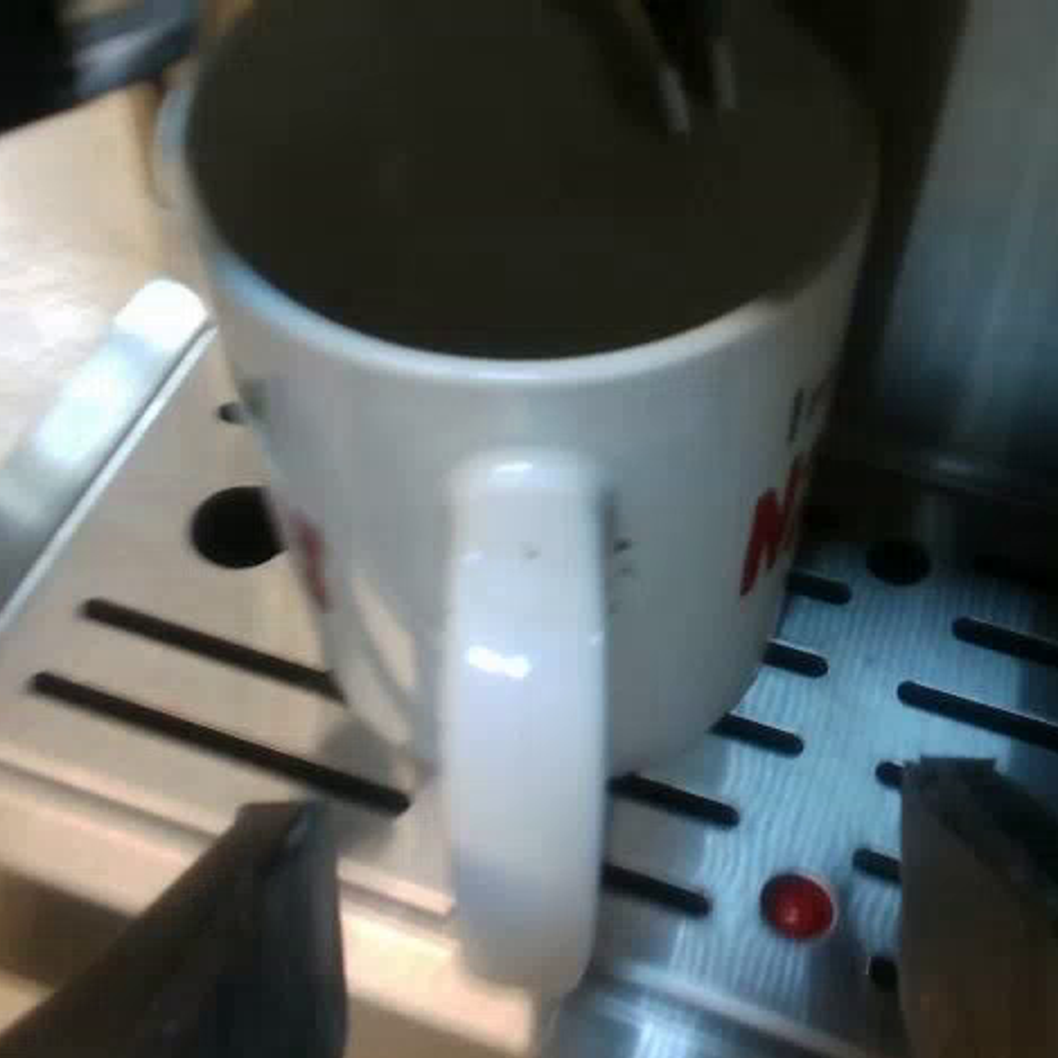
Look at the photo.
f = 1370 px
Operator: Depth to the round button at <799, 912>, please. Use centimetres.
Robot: 20.5 cm or so.
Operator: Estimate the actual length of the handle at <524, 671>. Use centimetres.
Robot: About 6.0 cm.
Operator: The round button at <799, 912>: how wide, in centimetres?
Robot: I'd estimate 1.1 cm.
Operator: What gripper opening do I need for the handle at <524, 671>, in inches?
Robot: 0.6 in, roughly.
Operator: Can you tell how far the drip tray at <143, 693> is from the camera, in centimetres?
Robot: About 22.3 cm.
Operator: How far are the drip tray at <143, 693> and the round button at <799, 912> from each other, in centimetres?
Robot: That's roughly 10.9 cm.
